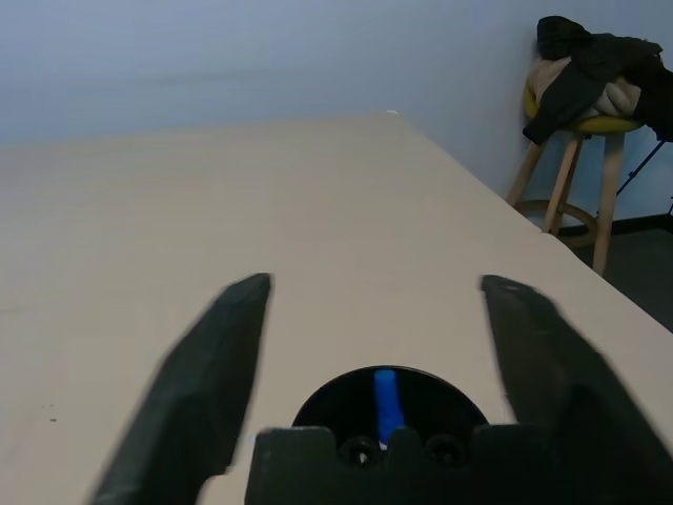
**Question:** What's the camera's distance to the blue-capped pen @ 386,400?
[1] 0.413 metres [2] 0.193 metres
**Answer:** 2

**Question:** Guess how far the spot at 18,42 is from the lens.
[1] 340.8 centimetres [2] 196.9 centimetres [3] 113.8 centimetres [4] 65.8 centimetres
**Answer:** 3

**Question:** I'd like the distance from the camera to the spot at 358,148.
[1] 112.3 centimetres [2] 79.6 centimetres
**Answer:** 2

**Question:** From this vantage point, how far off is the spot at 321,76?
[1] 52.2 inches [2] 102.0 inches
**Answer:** 1

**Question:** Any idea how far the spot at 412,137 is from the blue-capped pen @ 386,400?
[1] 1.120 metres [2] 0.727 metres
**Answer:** 2

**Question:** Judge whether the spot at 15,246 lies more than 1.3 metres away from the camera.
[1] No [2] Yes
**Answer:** 1

